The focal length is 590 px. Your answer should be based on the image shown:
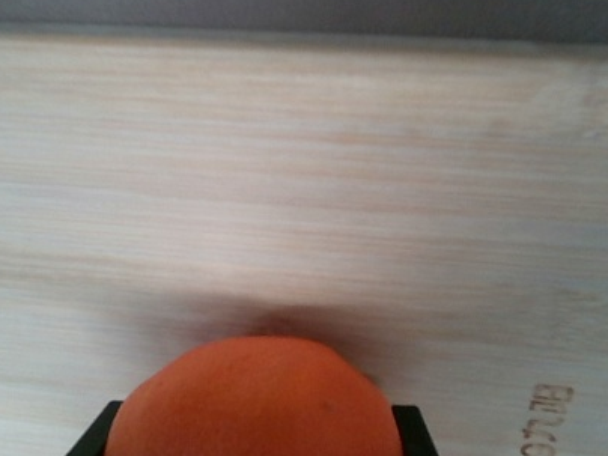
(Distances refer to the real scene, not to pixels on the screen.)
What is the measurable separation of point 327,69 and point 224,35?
0.026m

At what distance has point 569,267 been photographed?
0.449 feet

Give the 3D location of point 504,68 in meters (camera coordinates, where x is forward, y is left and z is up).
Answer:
(0.117, -0.040, 0.032)

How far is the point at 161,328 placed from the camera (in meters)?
0.163

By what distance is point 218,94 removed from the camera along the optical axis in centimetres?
12.8

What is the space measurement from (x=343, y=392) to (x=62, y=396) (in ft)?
0.336

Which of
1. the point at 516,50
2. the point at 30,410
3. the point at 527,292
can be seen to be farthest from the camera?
the point at 30,410

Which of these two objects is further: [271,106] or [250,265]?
[250,265]

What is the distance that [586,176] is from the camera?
0.126 m

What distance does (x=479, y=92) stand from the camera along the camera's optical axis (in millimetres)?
120

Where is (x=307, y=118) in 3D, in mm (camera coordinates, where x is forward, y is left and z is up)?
(128, -1, 24)

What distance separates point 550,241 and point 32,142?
0.409ft

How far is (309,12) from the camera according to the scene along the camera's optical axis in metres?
0.129

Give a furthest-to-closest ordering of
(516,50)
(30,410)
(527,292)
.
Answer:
(30,410)
(527,292)
(516,50)

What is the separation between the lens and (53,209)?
148 mm

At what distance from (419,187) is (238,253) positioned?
4.8 cm

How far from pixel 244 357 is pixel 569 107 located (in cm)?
8.8

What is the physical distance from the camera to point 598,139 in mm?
122

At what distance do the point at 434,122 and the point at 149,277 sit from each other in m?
0.083

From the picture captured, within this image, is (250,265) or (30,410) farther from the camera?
(30,410)

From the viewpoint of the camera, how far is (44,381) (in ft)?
0.593

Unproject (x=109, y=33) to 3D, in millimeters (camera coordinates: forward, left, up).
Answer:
(131, 44, 44)
